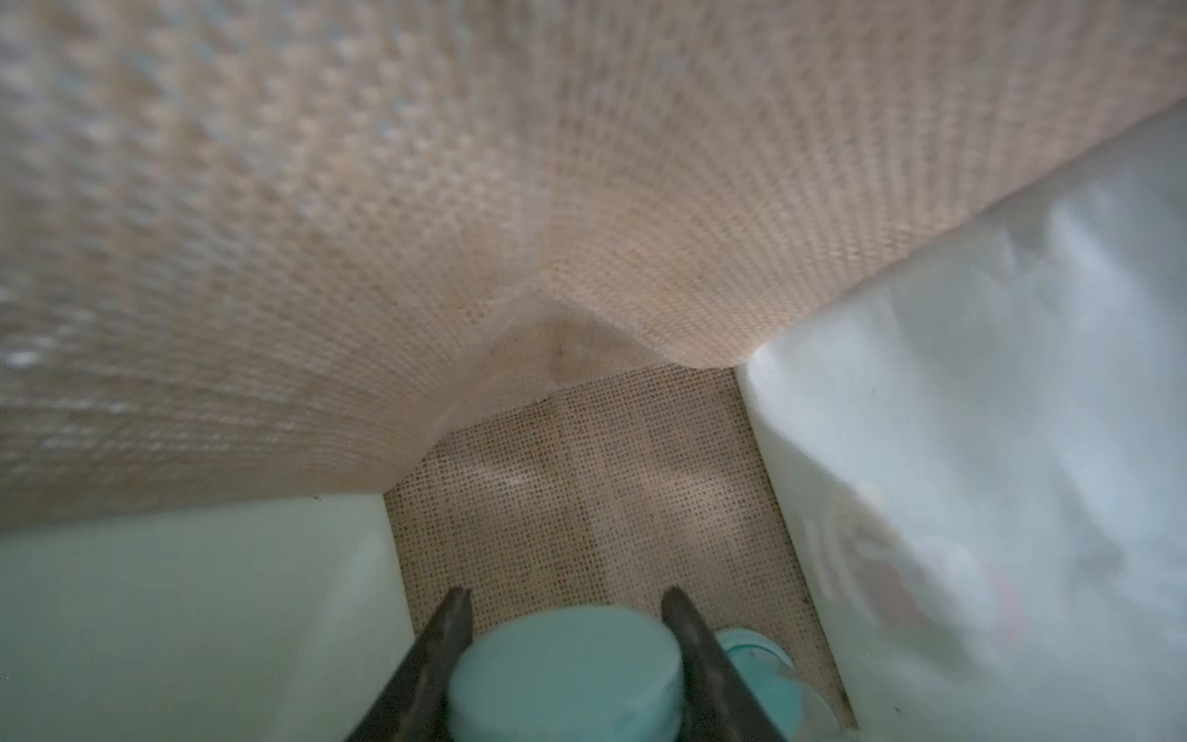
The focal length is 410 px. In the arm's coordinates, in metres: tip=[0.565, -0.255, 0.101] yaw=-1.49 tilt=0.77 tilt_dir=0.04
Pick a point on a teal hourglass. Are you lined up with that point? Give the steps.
Teal hourglass: at (564, 671)
Spot straight below the gripper: (575, 607)
Error right in the picture: about -0.003 m
Error up in the picture: about -0.005 m
Picture right, in the arm's axes = (cos(yaw), sin(yaw)) = (cos(-1.49), sin(-1.49)) = (0.081, -0.997)
Picture up, in the arm's axes = (-sin(yaw), cos(yaw)) = (0.997, 0.081)
Move = error right * picture right + error up * picture up = -0.003 * (0.081, -0.997) + (-0.005) * (0.997, 0.081) = (-0.005, 0.003) m
New position = tip + move = (0.565, -0.255) + (-0.005, 0.003) = (0.560, -0.252) m
Distance to move = sqrt((-0.005)^2 + 0.003^2) = 0.006 m
Lined up (within 0.02 m)? 0.006 < 0.02, so yes
